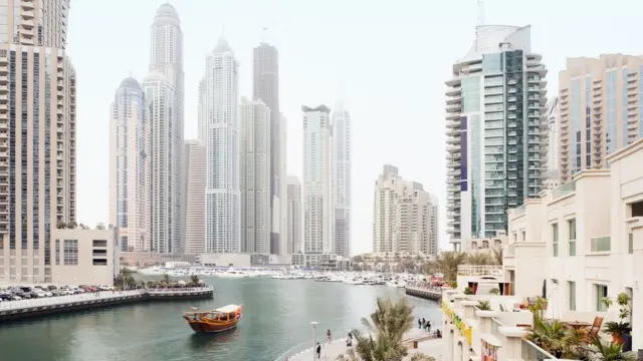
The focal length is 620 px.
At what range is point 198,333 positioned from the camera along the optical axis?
61.2 metres

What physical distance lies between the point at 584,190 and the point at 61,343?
49.4 meters

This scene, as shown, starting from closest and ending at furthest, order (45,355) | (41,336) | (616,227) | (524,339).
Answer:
(524,339)
(616,227)
(45,355)
(41,336)

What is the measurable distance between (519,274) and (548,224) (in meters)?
2.35

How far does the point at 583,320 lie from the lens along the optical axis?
17109 millimetres

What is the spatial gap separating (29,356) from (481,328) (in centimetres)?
4222

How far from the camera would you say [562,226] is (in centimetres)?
2214

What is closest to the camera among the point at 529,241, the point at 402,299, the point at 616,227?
the point at 616,227

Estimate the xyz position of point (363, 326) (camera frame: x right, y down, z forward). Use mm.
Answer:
(4619, 16195, 68750)

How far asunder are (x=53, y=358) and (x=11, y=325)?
19751 mm

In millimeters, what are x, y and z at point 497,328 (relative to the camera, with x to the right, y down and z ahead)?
(4550, 3824, 16016)

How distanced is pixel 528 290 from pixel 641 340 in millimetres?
12043

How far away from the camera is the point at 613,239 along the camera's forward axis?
56.4 feet

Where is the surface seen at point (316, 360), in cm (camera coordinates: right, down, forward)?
(-27, 1066, 3669)

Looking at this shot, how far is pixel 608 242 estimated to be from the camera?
17781mm

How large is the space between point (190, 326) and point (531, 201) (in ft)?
144

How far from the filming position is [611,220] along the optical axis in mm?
17891

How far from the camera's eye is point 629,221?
595 inches

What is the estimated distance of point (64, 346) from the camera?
5356 centimetres

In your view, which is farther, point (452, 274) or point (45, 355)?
point (452, 274)

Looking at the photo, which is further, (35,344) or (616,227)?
(35,344)

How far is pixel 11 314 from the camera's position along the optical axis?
68375 mm

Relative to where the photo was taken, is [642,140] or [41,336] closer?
[642,140]
